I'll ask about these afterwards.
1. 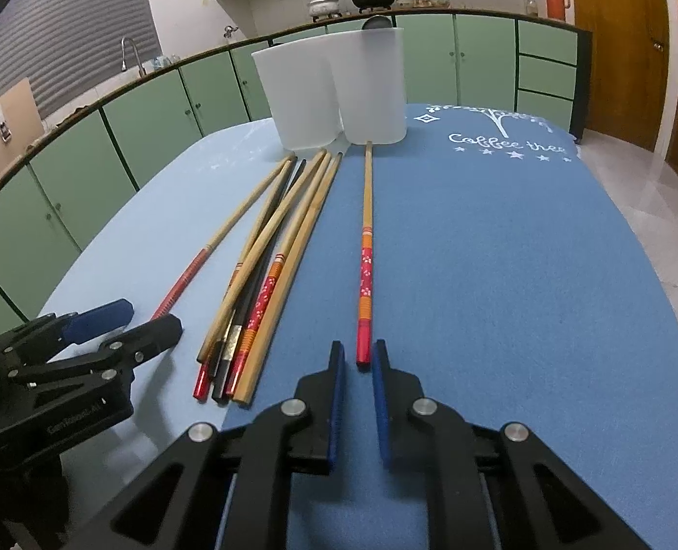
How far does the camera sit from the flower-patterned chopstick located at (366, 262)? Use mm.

160 mm.

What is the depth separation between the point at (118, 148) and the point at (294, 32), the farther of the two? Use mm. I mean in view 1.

516 mm.

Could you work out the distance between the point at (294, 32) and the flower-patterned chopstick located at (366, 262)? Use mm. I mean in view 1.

2221 mm.

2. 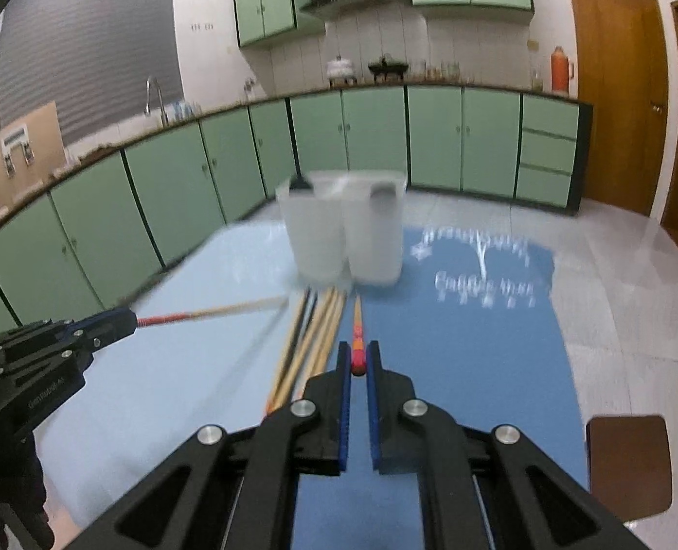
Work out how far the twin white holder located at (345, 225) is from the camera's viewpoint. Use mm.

343 mm.

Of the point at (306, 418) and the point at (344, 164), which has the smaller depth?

The point at (306, 418).

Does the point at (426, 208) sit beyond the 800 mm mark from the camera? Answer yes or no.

Yes.

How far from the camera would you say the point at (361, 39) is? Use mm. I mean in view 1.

200 mm.

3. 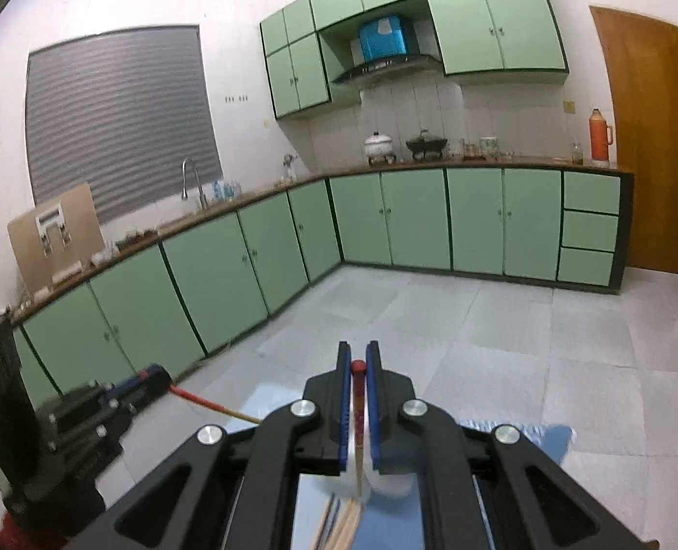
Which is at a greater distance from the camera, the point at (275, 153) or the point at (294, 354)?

The point at (275, 153).

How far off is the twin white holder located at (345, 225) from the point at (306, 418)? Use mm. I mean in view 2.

288 mm.

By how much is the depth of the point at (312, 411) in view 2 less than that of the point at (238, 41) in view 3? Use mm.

1822 mm.

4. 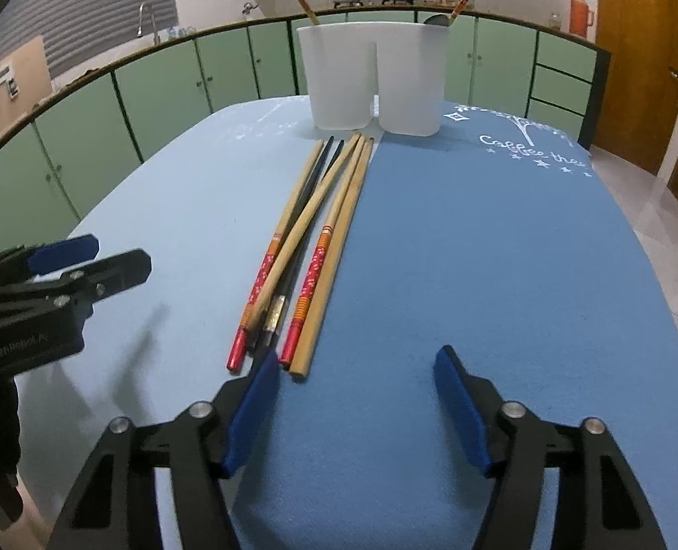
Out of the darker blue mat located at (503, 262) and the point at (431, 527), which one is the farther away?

The darker blue mat located at (503, 262).

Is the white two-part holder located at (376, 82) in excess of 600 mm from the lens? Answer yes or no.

No.

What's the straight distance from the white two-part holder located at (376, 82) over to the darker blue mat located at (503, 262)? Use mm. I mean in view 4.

226 mm.

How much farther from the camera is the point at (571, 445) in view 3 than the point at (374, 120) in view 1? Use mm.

402 mm.

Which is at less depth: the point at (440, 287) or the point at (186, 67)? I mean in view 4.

The point at (440, 287).

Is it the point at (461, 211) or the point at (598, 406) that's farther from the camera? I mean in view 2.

The point at (461, 211).

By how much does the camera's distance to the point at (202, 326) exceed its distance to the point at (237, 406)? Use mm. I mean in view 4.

67 mm.

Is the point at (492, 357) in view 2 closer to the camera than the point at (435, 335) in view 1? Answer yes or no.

No.

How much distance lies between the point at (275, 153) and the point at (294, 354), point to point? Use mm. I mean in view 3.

1796 mm.

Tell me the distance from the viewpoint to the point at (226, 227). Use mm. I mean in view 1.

219 mm.

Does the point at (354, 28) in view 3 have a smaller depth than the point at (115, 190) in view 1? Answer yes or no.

No.

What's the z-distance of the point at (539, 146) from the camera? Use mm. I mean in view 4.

263 mm.

